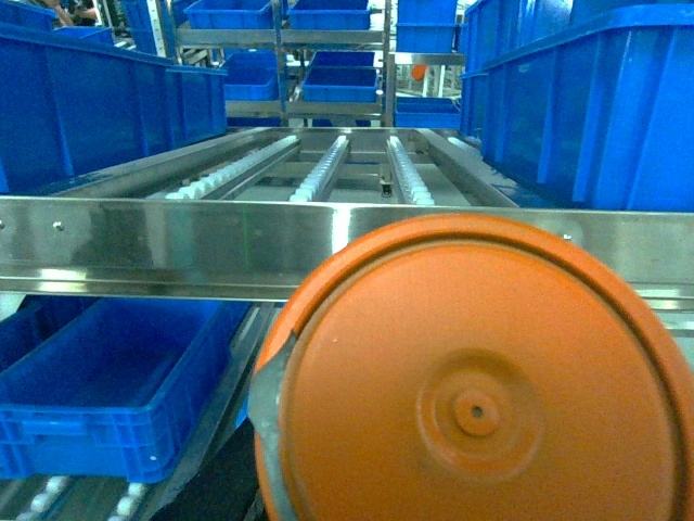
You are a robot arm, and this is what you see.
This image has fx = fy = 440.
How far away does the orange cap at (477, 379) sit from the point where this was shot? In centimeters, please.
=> 7.6 centimeters
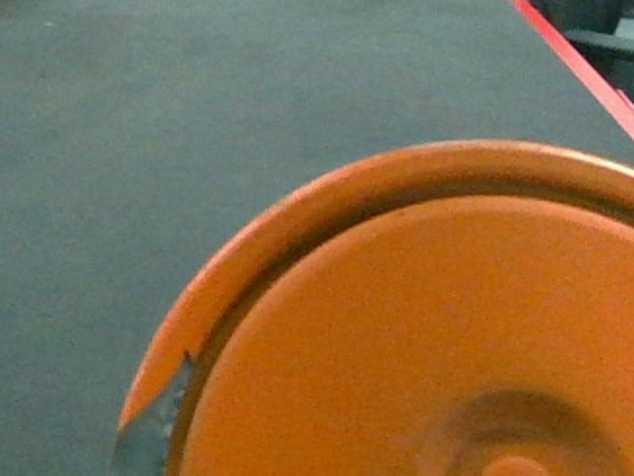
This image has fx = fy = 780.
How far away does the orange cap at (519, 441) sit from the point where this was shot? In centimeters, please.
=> 7.6 centimeters
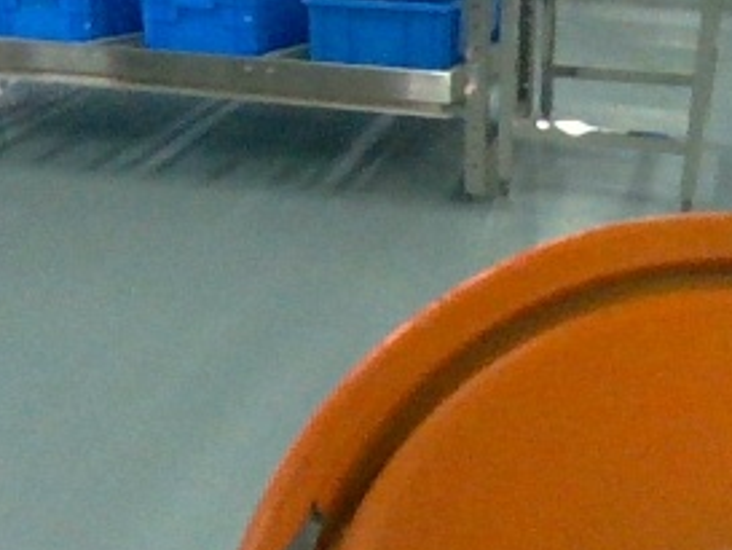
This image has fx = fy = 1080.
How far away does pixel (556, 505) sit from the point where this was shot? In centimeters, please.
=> 7.7 centimeters
